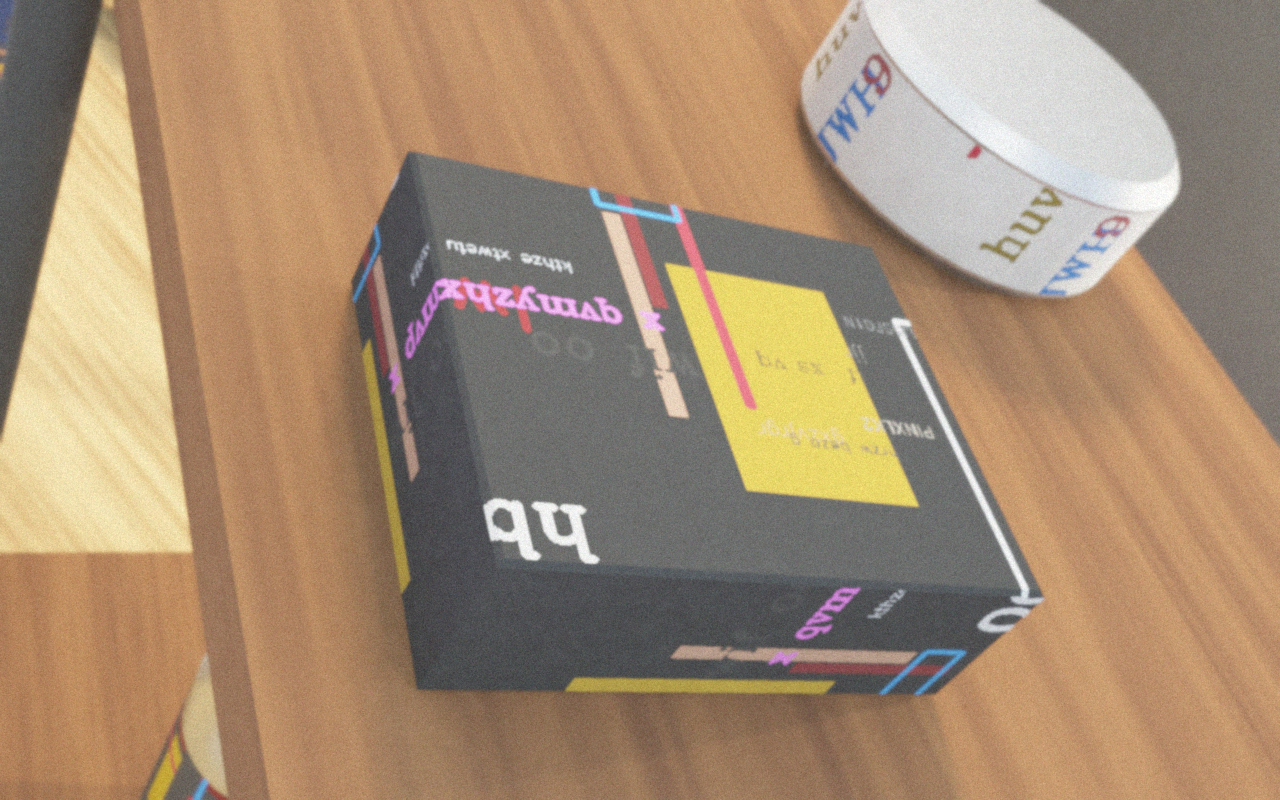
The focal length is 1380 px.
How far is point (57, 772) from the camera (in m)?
0.421
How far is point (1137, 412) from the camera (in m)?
0.299
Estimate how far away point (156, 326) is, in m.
0.575
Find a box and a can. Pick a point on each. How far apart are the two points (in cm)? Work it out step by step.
Box: at (664, 451), depth ≈ 17.8 cm
Can: at (989, 139), depth ≈ 27.9 cm
Offset in the image plane ≈ 9.0 cm
Depth offset = 27.9 - 17.8 = 10.1 cm
Total distance = sqrt(offset in the image plane^2 + depth offset^2) = sqrt(9.0^2 + 10.1^2) = 13.5 cm
